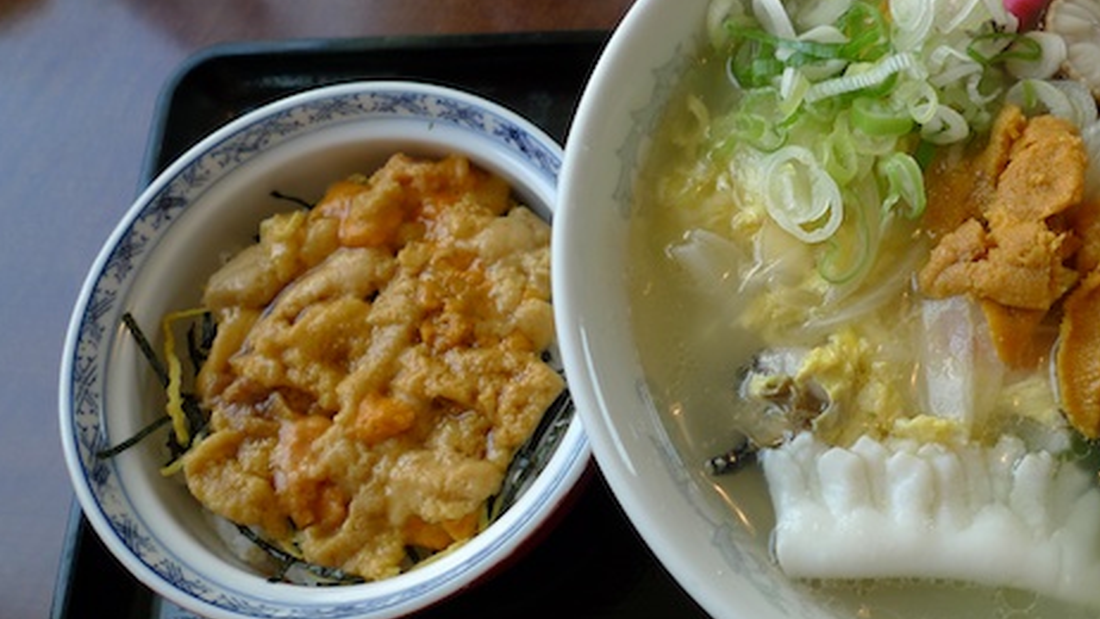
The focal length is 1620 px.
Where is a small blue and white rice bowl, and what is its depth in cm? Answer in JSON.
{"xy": [175, 282], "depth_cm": 41.0}
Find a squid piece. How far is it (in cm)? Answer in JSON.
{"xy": [939, 515], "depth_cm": 34.4}
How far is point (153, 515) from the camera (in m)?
0.379
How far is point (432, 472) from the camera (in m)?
0.381
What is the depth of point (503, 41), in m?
0.437
